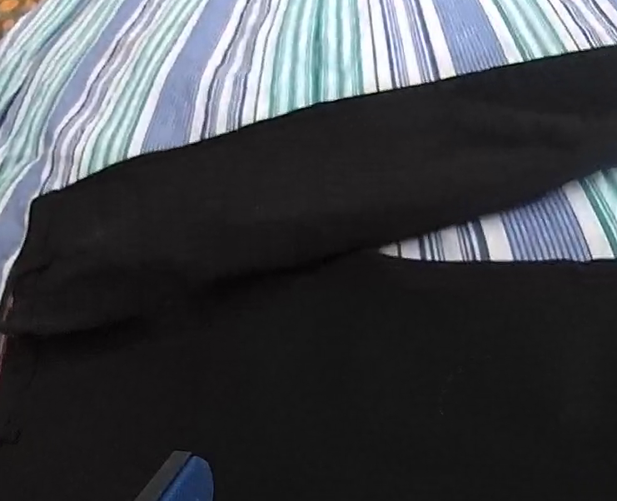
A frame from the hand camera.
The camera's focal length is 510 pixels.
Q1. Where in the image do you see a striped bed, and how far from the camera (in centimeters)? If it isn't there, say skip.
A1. (x=395, y=10), 53.7 cm

